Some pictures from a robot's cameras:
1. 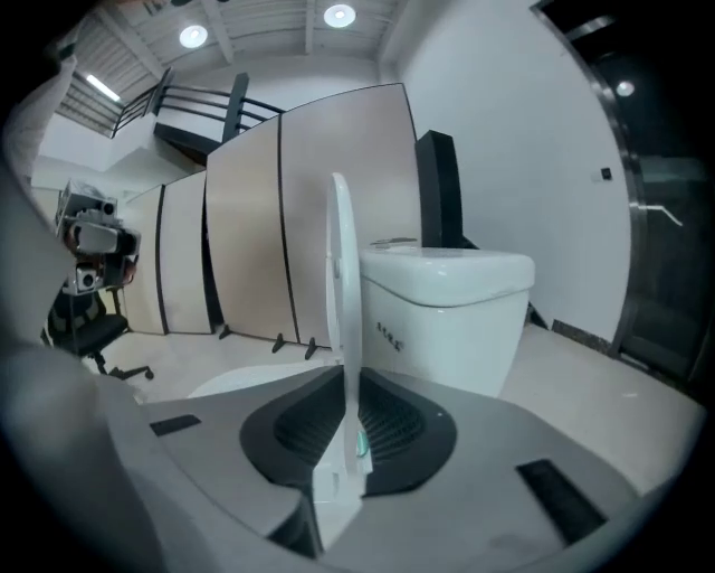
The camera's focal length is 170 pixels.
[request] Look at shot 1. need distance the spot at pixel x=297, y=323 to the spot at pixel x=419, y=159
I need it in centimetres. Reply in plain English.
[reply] Straight-line distance, the spot at pixel x=297, y=323 to the spot at pixel x=419, y=159: 131.1 cm.
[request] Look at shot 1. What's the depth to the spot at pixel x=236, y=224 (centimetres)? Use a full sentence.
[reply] The z-distance from the camera to the spot at pixel x=236, y=224 is 115.2 cm.
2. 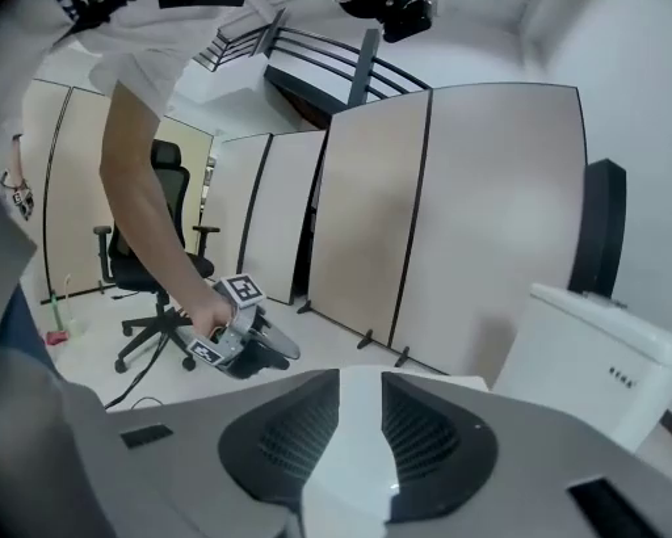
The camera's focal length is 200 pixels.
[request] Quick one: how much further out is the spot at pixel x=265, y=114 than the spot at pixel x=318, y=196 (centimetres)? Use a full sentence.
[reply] The depth of the spot at pixel x=265, y=114 minus the depth of the spot at pixel x=318, y=196 comes out to 97.9 cm.
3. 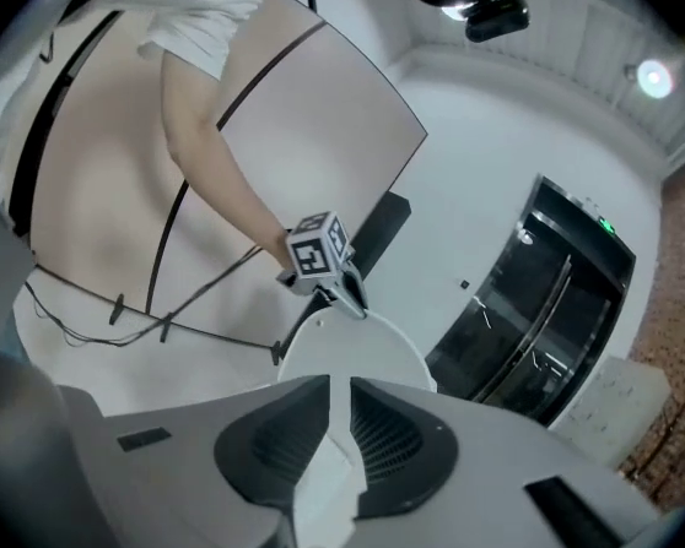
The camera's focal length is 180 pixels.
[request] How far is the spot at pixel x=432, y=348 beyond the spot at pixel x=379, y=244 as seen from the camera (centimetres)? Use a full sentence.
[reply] Along the depth axis, the spot at pixel x=432, y=348 lies beyond the spot at pixel x=379, y=244 by 94.4 cm.
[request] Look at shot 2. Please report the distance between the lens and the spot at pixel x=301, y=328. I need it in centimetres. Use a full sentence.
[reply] From where the picture was taken, the spot at pixel x=301, y=328 is about 159.5 cm away.
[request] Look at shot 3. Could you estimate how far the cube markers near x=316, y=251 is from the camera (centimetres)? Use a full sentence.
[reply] In camera coordinates, the cube markers near x=316, y=251 have a depth of 25.5 cm.
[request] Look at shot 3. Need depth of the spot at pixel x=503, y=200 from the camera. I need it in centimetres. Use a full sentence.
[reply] Looking through the camera, the spot at pixel x=503, y=200 is about 183.1 cm away.
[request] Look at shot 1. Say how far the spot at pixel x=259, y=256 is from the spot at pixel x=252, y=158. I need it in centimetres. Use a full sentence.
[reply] Going straight from the spot at pixel x=259, y=256 to the spot at pixel x=252, y=158 covers 77.2 cm.
